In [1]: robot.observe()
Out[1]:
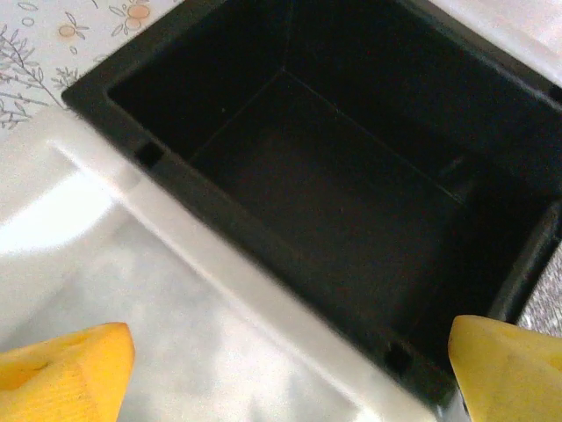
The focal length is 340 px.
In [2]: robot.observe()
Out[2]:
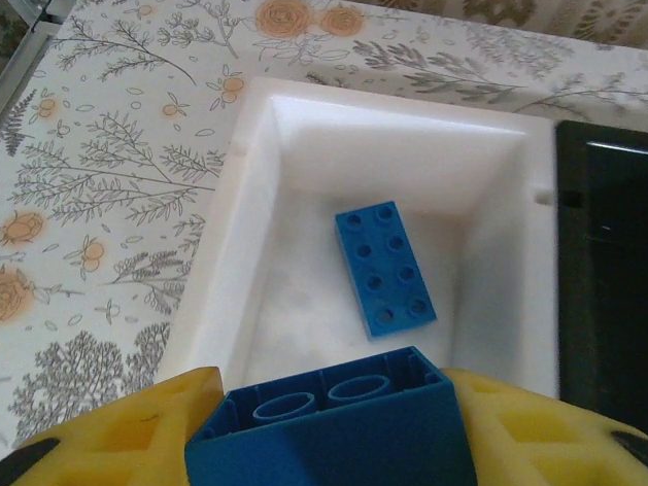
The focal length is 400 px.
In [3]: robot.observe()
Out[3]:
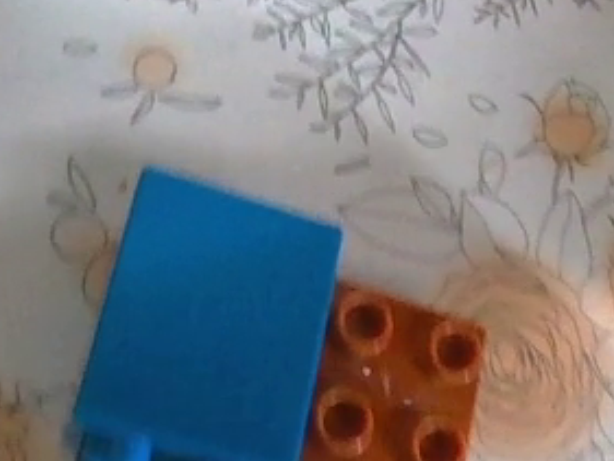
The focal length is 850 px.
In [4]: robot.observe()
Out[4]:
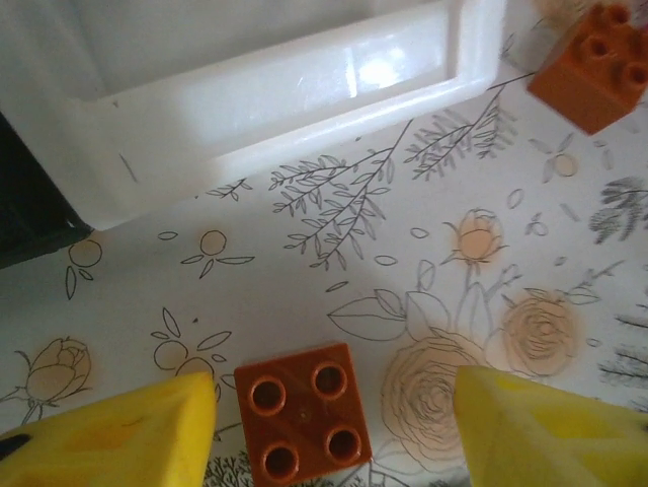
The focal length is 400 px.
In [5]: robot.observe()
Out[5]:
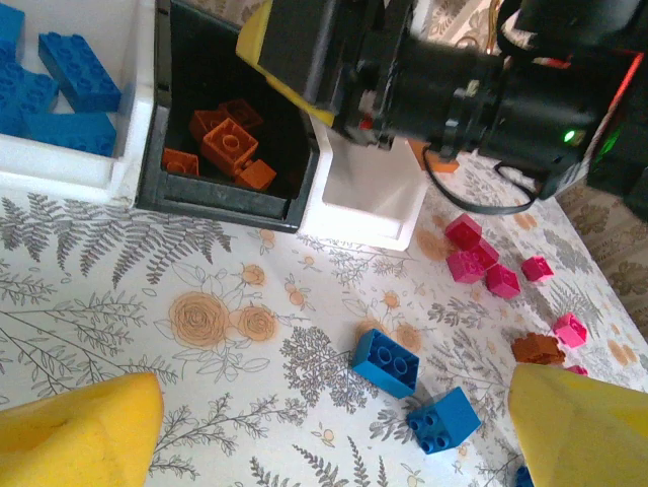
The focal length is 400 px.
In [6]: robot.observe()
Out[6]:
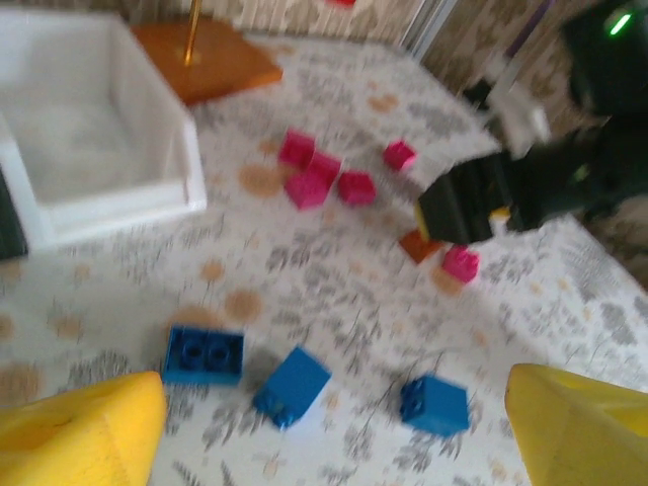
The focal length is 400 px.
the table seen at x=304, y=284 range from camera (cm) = 34.3
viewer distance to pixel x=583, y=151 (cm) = 25.2
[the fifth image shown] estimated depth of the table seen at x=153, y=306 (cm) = 24.9
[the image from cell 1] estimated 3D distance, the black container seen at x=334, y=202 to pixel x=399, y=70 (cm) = 7.1
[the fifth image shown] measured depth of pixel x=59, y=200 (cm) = 25.3
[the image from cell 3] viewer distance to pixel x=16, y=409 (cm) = 13.5
